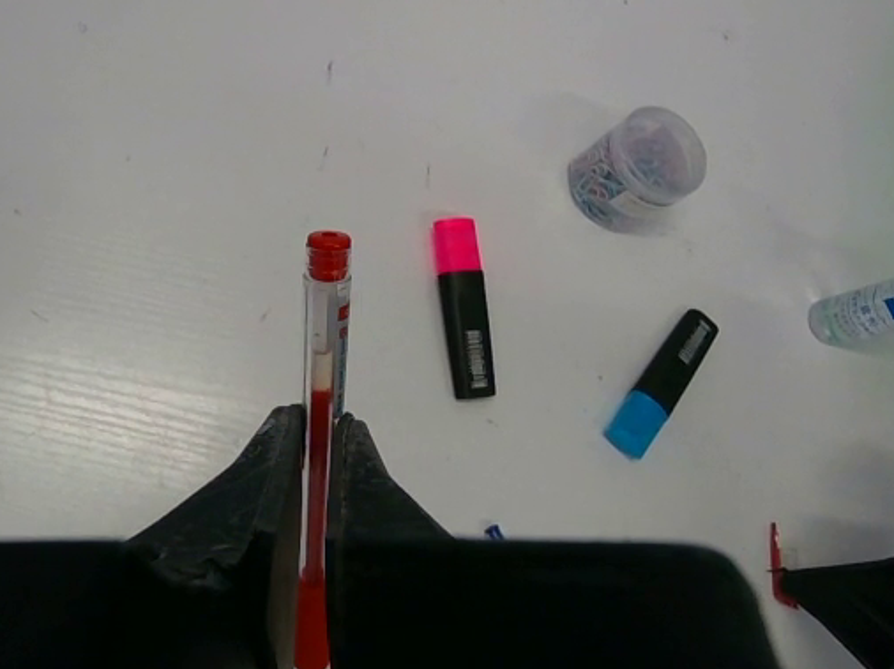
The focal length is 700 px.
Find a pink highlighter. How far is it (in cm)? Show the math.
Location: (456, 232)
Endpoints: (452, 217), (476, 397)
Apparent size = sqrt((476 - 452)**2 + (397 - 217)**2) = 182 px
Actual size ~ 10.4 cm
Distance = focal length * actual size / apparent size = 700 * 10.4 / 182 = 40.0 cm
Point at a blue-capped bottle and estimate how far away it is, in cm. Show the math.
Location: (868, 311)
Endpoints: (858, 289), (871, 337)
Apparent size = sqrt((871 - 858)**2 + (337 - 289)**2) = 50 px
Actual size ~ 3.1 cm
Distance = focal length * actual size / apparent size = 700 * 3.1 / 50 = 43.4 cm
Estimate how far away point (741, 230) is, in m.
0.46
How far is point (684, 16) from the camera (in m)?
0.49
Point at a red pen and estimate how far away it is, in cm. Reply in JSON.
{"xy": [331, 248], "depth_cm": 12.1}
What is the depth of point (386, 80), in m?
0.42
